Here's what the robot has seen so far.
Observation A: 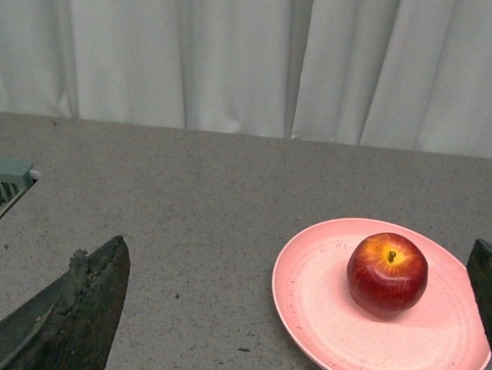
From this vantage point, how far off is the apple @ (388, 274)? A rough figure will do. Approximately 386 mm.
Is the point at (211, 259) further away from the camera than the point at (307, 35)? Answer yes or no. no
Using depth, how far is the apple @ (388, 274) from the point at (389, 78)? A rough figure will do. Looks like 379 mm.
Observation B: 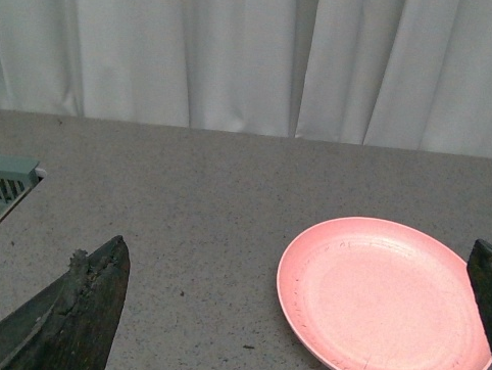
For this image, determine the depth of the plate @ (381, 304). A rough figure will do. Estimated at 434 mm.
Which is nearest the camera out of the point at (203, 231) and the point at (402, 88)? The nearer one is the point at (203, 231).
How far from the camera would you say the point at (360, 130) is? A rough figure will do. Roughly 726 mm.
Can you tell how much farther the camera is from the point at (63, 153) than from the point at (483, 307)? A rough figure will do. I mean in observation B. Roughly 589 mm.
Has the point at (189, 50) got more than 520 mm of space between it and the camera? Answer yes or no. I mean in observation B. yes
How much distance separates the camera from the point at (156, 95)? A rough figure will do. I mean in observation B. About 746 mm.
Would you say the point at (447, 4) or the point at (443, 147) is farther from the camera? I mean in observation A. The point at (443, 147) is the farther one.
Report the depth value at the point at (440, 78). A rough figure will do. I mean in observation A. Depth: 658 mm.
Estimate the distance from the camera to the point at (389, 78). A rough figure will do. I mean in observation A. Depth: 649 mm.
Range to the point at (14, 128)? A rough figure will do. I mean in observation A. That's 744 mm.
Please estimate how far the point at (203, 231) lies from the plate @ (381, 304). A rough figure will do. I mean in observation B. That's roughly 233 mm.
